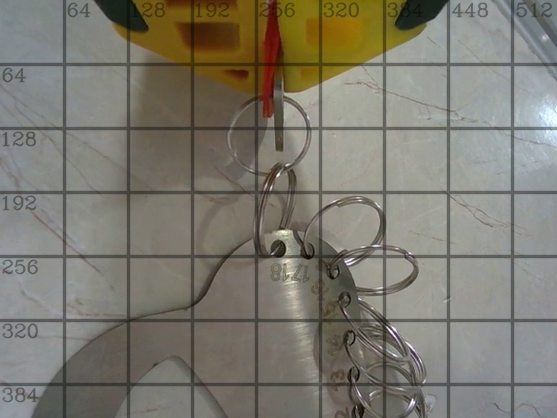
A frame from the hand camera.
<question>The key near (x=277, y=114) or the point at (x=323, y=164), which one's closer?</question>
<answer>key near (x=277, y=114)</answer>
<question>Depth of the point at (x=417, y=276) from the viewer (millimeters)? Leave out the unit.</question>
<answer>121</answer>
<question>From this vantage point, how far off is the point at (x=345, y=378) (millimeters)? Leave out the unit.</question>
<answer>102</answer>
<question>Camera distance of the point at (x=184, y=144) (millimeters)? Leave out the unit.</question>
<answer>86</answer>
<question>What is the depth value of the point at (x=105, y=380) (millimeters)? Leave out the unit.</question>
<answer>74</answer>
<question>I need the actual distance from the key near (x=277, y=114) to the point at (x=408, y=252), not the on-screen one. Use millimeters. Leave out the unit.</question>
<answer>64</answer>
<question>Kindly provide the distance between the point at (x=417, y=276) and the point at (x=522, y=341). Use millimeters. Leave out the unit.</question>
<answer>68</answer>
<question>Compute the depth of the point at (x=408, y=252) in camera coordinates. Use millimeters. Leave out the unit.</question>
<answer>119</answer>
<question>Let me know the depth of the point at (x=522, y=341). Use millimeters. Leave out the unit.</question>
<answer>149</answer>
